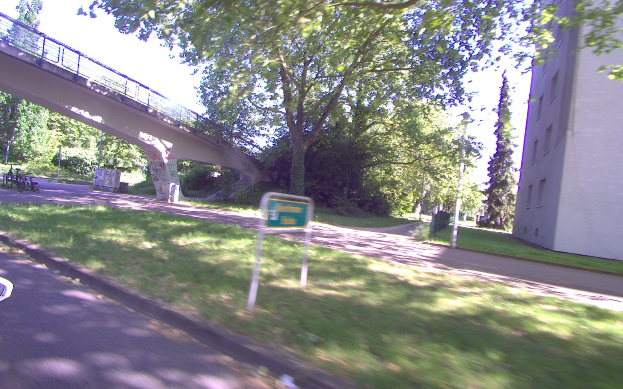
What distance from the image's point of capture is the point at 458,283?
19.9 feet

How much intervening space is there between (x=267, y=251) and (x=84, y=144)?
59788 mm

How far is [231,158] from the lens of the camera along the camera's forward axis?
2456cm

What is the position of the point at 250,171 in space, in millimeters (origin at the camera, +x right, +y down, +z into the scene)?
(-5262, -2585, 27040)

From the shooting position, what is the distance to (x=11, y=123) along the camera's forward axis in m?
39.8

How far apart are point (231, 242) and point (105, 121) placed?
1292cm

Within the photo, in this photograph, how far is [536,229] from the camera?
1748 cm

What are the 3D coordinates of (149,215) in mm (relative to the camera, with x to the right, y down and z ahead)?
(-5271, 390, 10327)

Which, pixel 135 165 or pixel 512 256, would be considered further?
pixel 135 165

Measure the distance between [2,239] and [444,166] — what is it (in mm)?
31488

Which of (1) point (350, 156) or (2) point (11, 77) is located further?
(1) point (350, 156)

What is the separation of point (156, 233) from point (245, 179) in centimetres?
2075

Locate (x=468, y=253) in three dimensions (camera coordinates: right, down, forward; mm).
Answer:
(5108, 1586, 10525)

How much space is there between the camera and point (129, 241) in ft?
22.1

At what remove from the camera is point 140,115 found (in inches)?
678

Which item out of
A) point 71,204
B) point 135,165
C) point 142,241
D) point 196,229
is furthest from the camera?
point 135,165

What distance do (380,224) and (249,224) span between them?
8.39 meters

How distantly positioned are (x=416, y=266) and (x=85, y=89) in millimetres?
15213

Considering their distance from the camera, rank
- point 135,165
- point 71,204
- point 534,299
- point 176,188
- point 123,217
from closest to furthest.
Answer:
1. point 534,299
2. point 123,217
3. point 71,204
4. point 176,188
5. point 135,165

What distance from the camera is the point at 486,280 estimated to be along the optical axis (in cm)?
676

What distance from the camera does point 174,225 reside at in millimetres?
8851

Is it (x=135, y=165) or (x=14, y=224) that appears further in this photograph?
(x=135, y=165)

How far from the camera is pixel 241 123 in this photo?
32.0m
